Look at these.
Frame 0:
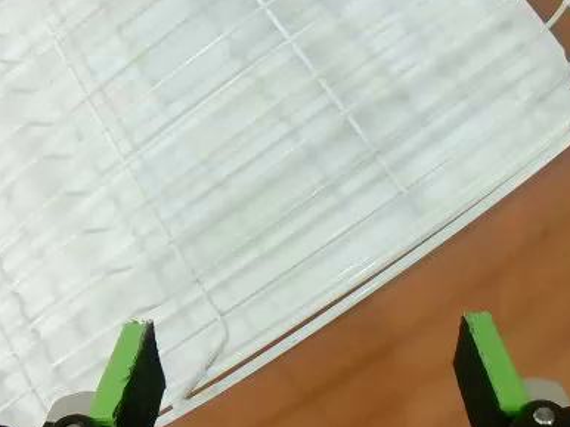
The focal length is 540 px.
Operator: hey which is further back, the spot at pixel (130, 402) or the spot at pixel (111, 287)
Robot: spot at pixel (111, 287)
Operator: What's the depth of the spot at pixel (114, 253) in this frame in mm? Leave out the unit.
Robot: 314
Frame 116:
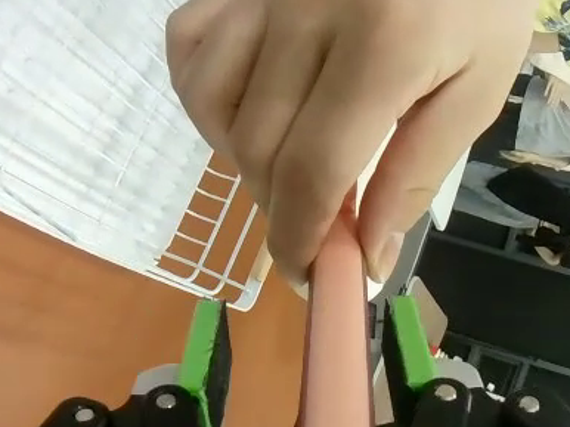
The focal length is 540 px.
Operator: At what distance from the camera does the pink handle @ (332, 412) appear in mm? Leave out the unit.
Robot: 108
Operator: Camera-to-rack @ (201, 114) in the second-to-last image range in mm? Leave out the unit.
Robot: 309
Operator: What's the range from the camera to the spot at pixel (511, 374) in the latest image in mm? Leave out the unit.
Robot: 4284
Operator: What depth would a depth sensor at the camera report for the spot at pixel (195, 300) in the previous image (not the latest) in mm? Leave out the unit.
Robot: 305
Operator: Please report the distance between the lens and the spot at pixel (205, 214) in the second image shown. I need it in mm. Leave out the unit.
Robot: 617
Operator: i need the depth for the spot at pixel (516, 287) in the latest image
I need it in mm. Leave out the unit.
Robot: 4479
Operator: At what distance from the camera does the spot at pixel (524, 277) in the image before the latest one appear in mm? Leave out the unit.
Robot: 278
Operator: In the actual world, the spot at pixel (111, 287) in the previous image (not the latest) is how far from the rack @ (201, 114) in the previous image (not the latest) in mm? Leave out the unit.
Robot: 118
